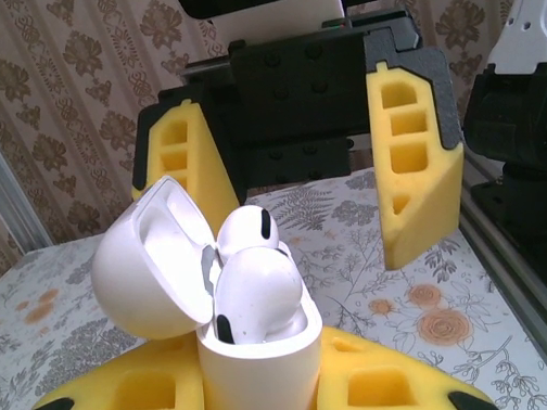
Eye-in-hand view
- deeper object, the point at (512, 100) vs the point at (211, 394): The point at (512, 100)
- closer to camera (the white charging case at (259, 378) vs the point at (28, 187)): The white charging case at (259, 378)
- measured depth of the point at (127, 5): 0.618 meters
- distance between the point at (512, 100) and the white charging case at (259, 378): 0.347 meters
